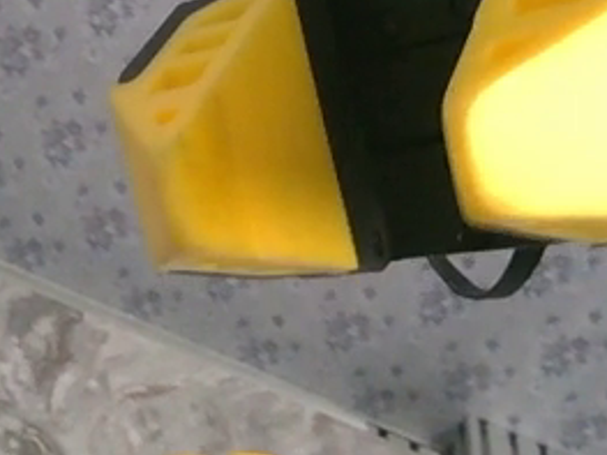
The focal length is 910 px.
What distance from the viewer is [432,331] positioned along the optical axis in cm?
81.2

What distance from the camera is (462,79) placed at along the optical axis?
110 millimetres

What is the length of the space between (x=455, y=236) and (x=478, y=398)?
2.248ft

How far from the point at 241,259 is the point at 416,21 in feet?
0.23

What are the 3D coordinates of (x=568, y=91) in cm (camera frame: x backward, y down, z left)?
(-10.9, -1.6, -3.1)

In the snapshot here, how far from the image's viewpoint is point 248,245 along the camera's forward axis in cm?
13.9

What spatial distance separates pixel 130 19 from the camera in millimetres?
681

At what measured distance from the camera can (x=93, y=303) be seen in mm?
777

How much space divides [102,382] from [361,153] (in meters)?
0.55

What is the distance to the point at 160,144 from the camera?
12.5cm

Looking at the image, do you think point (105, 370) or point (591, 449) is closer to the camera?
point (105, 370)

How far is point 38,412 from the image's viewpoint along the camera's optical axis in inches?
25.32

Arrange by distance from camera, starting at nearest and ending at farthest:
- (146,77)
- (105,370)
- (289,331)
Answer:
(146,77) → (105,370) → (289,331)

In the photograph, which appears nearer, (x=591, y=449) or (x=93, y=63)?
(x=93, y=63)

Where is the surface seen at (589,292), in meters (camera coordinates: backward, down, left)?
(-0.774, 0.052, -0.231)

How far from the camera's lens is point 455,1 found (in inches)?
6.98

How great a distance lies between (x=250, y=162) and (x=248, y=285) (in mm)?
665

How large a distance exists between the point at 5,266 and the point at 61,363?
6.11 inches

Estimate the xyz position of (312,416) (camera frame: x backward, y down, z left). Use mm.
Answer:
(-765, 155, -6)

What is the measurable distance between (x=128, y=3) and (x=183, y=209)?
0.59 meters

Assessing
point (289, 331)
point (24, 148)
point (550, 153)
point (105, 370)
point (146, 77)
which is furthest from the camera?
point (289, 331)

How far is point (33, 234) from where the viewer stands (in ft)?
2.62

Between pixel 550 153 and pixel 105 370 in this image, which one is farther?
pixel 105 370
